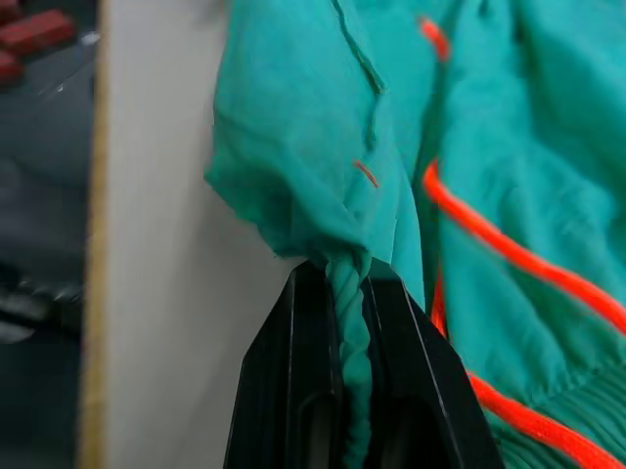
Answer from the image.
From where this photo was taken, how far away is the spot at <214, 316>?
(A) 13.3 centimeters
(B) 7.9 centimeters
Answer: (A) 13.3 centimeters
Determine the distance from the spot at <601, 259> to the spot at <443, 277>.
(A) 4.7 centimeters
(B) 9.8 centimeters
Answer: (A) 4.7 centimeters
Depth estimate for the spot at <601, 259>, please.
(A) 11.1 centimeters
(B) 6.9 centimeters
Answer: (A) 11.1 centimeters
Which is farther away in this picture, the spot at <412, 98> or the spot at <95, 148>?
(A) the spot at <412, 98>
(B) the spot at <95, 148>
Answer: (B) the spot at <95, 148>
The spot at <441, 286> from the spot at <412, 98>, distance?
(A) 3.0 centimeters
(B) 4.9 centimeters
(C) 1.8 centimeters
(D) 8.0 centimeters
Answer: (D) 8.0 centimeters
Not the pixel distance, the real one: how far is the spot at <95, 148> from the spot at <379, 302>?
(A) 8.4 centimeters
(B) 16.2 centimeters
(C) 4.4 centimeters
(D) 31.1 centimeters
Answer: (B) 16.2 centimeters
